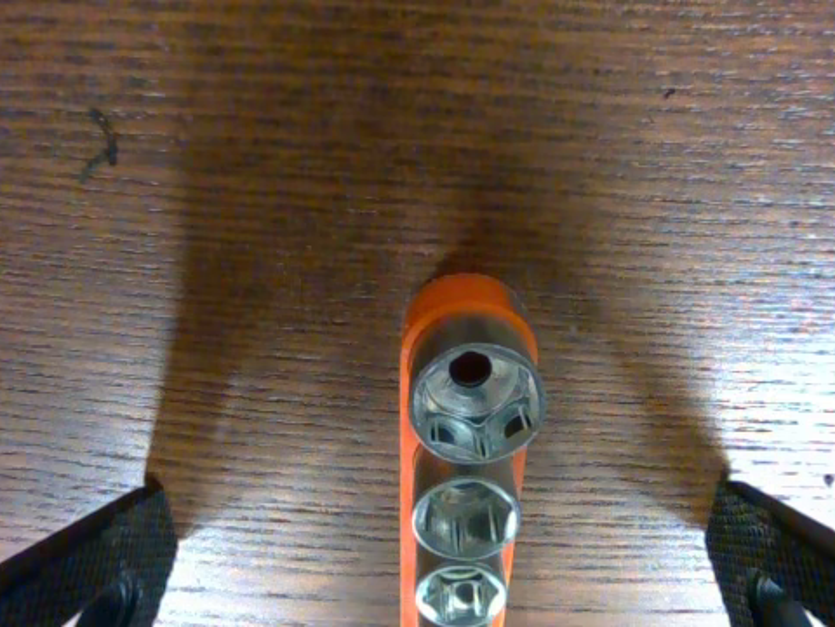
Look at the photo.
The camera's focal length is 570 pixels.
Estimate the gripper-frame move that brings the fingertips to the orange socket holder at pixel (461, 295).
Right 3 mm; up 42 mm; back 2 mm.
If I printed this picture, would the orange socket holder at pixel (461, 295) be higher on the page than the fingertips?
Yes.
